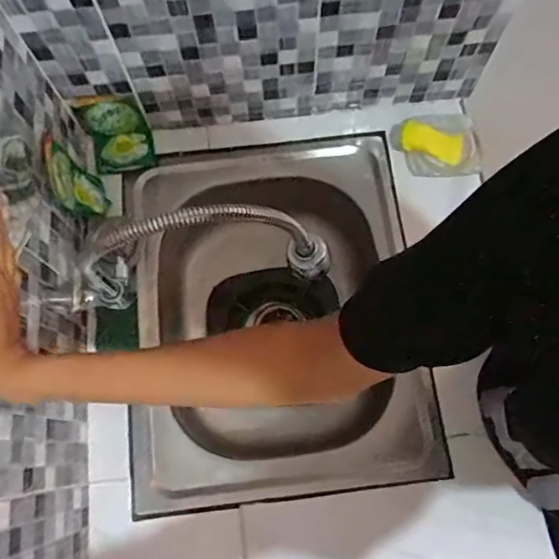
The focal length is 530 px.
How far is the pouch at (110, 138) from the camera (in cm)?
76.4
